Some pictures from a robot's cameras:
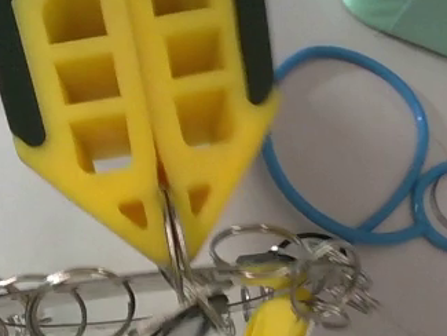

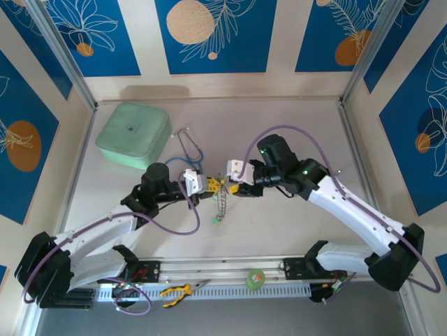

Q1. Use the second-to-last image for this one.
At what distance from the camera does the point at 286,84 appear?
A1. about 16.4 inches

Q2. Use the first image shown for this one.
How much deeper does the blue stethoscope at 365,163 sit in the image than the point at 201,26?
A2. about 11.8 inches

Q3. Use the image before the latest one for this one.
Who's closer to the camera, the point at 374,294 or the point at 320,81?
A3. the point at 374,294

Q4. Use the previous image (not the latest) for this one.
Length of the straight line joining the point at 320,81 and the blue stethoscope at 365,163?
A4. about 2.9 inches

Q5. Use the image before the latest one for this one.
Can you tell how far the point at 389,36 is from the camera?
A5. about 18.3 inches

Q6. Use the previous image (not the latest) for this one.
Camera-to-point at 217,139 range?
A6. about 4.6 inches

